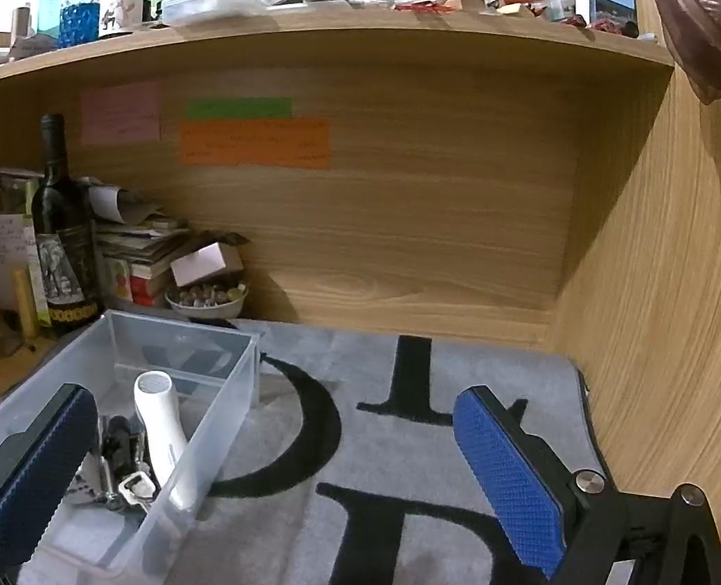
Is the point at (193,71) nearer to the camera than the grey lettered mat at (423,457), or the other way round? That's the grey lettered mat at (423,457).
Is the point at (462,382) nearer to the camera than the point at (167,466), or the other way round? That's the point at (167,466).
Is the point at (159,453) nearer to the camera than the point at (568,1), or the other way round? That's the point at (159,453).
